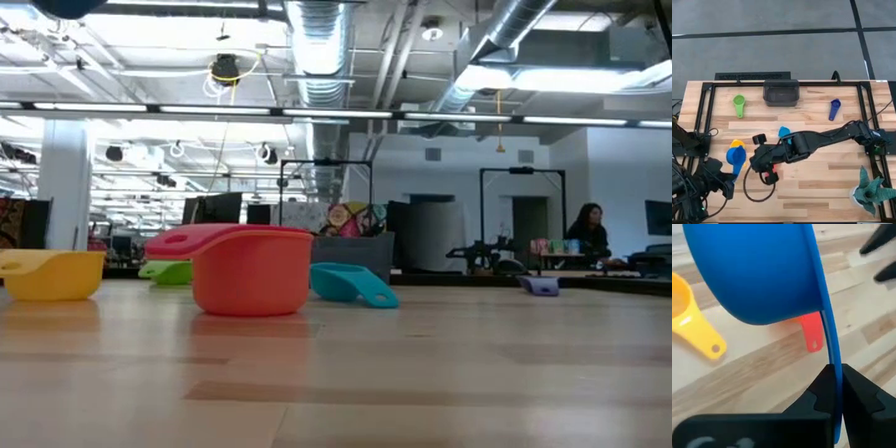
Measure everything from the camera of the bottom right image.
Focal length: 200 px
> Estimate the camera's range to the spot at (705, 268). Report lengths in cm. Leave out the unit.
8.9
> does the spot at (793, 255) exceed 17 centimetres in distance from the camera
no
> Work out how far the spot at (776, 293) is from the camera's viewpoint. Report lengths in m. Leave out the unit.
0.090
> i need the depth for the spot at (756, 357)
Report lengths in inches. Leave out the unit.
12.9
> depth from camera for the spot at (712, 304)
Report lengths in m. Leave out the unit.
0.329
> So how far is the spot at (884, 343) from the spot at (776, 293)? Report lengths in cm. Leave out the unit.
41.6
